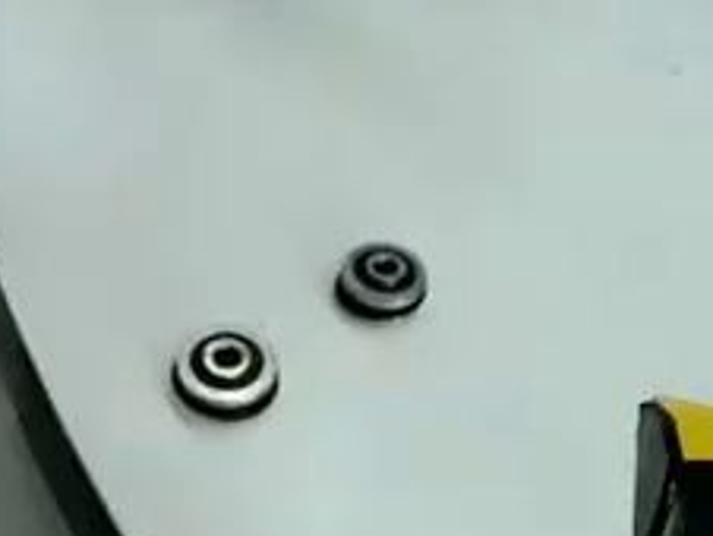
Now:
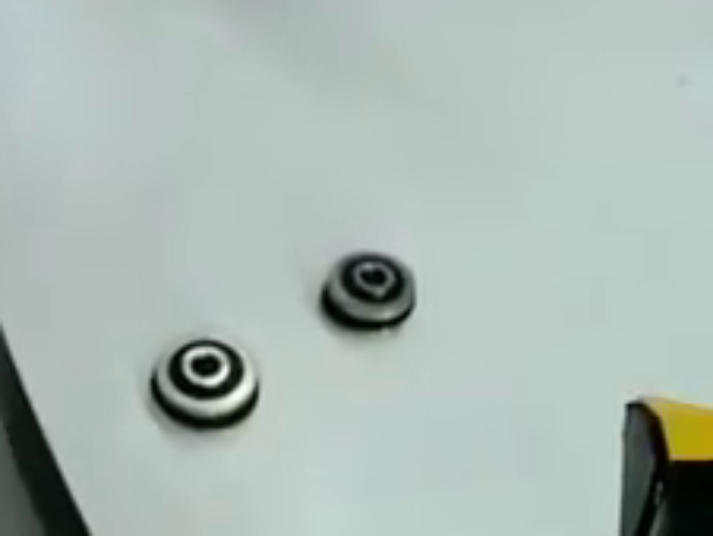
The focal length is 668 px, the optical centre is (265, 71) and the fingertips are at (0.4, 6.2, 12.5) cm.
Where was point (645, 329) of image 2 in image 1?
[647, 314]
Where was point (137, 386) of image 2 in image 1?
[157, 378]
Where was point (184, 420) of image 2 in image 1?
[205, 412]
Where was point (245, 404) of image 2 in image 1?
[265, 395]
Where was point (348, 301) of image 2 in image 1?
[361, 290]
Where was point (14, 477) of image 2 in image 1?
[31, 471]
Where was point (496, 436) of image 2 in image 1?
[509, 420]
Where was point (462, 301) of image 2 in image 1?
[471, 292]
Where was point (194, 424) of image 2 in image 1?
[214, 415]
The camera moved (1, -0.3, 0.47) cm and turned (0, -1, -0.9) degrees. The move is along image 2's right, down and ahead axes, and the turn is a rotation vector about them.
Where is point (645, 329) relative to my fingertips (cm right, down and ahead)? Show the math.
In image 1: (647, 314)
Lens distortion: too large to triangulate
Depth ≈ 29.3 cm
Right of the camera ≈ 20.1 cm
Down from the camera ≈ 13.6 cm
From the fingertips = (right, down, depth) - fingertips = (20.1, 13.6, 29.3) - (0.4, 6.2, 12.5) = (19.7, 7.4, 16.8) cm
Between the fingers? no
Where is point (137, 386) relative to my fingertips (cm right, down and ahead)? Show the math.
In image 1: (157, 378)
Lens distortion: too large to triangulate
Depth ≈ 26.1 cm
Right of the camera ≈ -5.5 cm
Down from the camera ≈ 13.5 cm
From the fingertips = (right, down, depth) - fingertips = (-5.5, 13.5, 26.1) - (0.4, 6.2, 12.5) = (-5.9, 7.3, 13.6) cm
Between the fingers? no
